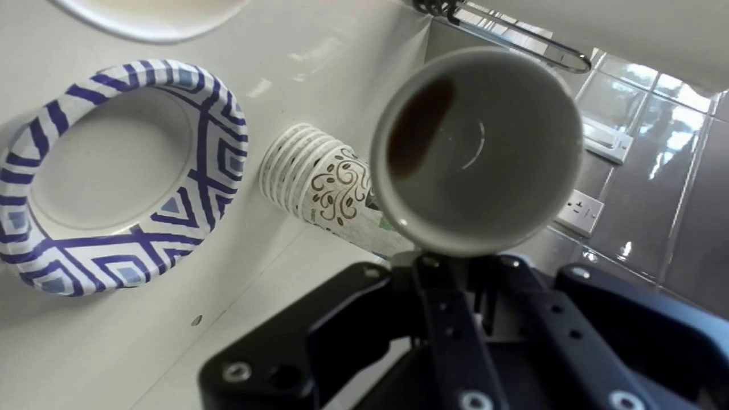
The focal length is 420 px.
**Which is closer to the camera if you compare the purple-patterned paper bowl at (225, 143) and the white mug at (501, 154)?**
the white mug

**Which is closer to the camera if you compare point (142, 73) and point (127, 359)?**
point (142, 73)

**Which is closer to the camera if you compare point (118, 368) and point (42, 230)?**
point (42, 230)

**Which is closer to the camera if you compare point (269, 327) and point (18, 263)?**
point (269, 327)

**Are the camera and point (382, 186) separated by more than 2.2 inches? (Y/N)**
Y

